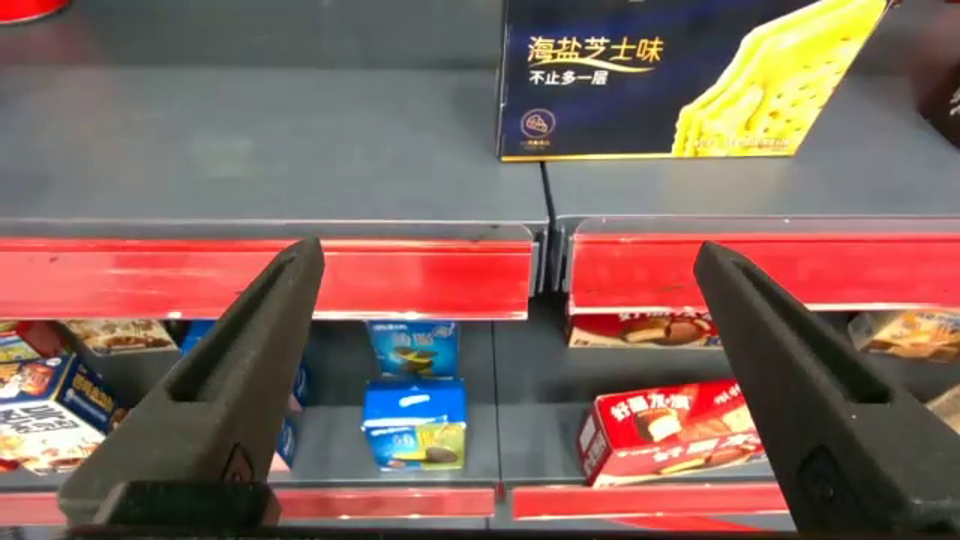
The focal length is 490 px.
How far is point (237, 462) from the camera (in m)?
0.08
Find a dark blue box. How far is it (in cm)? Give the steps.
Location: (677, 75)
Edges: (500, 81), (840, 81)
Apparent span = 840 - 500 = 340 px
Actual span ≈ 16.0 cm
Distance from the camera = focal length × actual span / apparent span = 490 × 16.0 / 340 = 23.1 cm
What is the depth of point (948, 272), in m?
0.23
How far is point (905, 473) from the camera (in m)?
0.07
